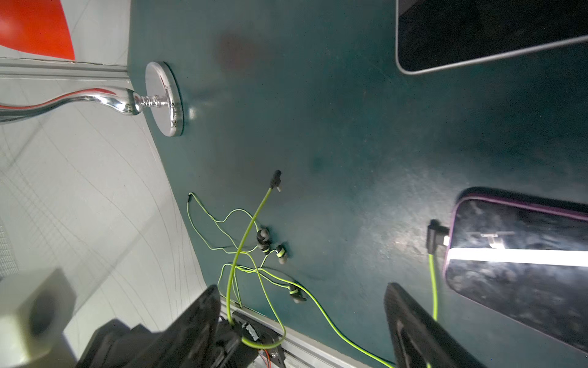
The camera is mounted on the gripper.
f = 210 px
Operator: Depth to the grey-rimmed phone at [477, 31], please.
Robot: 11.4 centimetres.
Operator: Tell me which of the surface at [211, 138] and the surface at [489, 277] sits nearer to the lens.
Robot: The surface at [489, 277].
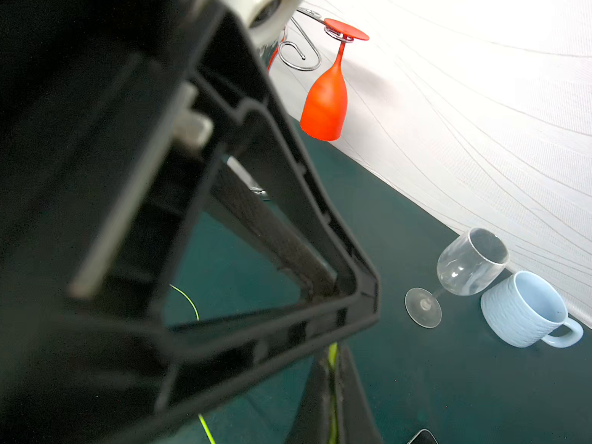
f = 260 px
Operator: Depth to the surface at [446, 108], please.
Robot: 47.0 centimetres.
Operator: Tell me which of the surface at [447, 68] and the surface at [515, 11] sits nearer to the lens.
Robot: The surface at [515, 11].
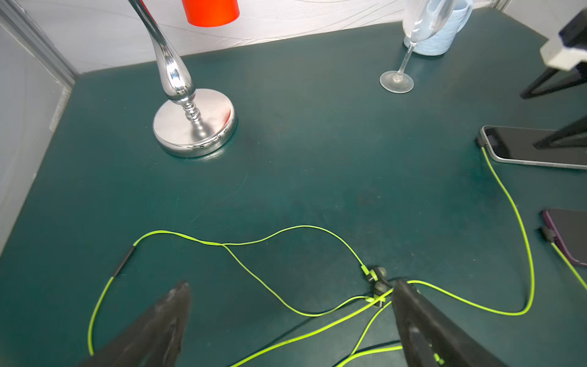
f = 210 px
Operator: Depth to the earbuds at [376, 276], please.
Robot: 24.1 centimetres.
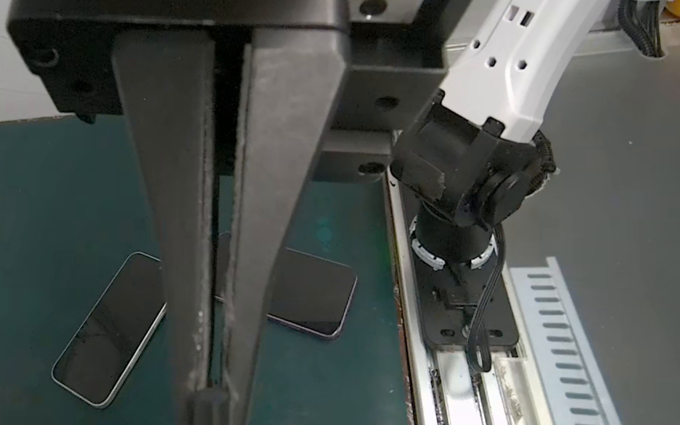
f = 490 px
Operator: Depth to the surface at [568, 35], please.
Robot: 36.4 centimetres.
